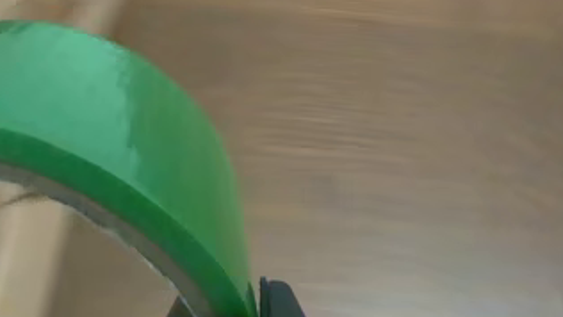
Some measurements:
The 3D distance between the point at (382, 173) and the point at (408, 107) comes to 1.9 in.
The estimated depth of the point at (414, 22) from the camera is 15.3 in.
Measured point to point, the point at (414, 22) and the point at (483, 52) are 2.0 in apart.
In this image, the depth of the point at (380, 40) is roughly 15.3 in.
The distance separating the point at (380, 40) and the point at (157, 22) is roughly 5.9 in.
The z-distance from the camera to the point at (234, 47) is 15.0 in.
